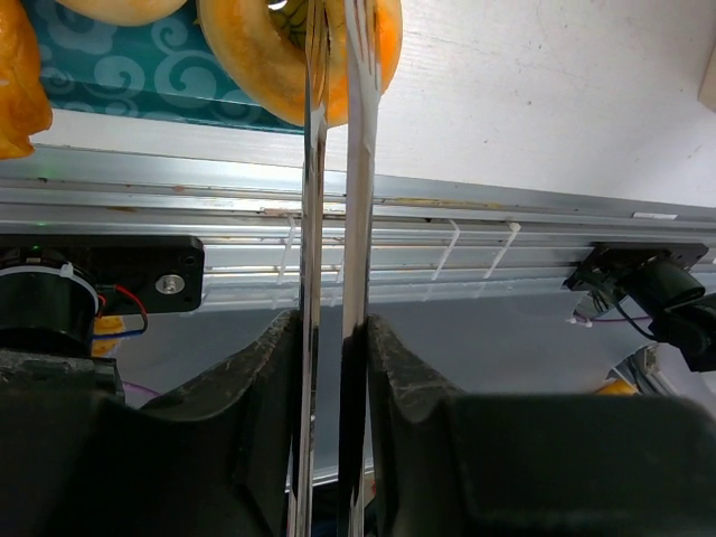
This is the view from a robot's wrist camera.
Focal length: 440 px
Q1. How far is the spot at pixel [48, 196] from me, looking through this camera?
A1. The camera is 0.261 m from the spot at pixel [48, 196].

Q2. how far behind the spot at pixel [198, 320], depth-wise, is the spot at pixel [333, 335]?
A2. The spot at pixel [333, 335] sits 0.074 m further back.

Q3. Distance between the spot at pixel [102, 185] and the spot at pixel [126, 148] please
A3. roughly 0.039 m

Q4. In this picture, how far from the camera is the spot at pixel [498, 158]?
A4. The spot at pixel [498, 158] sits about 0.336 m away.

